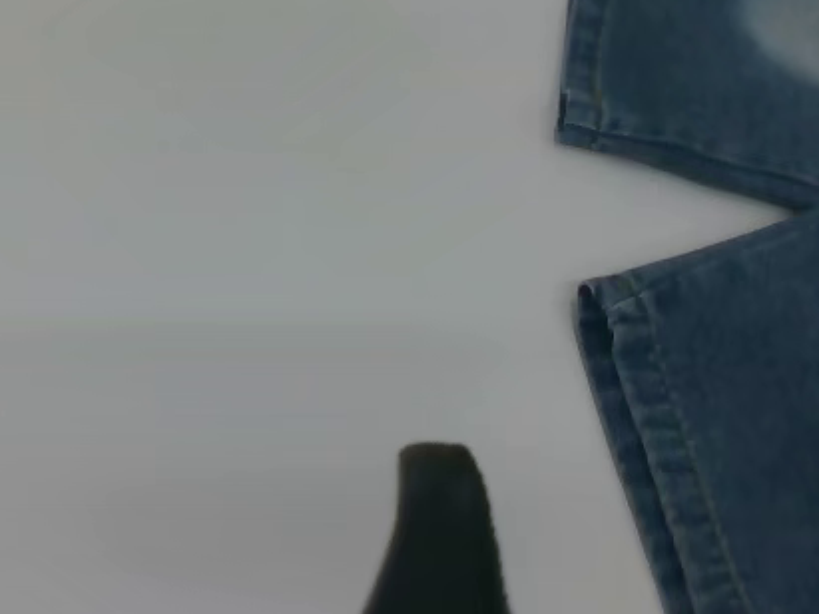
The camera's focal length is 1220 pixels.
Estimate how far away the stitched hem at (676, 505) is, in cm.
43.3
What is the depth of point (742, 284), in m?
0.495
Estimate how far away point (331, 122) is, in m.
0.563
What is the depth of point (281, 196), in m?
0.535
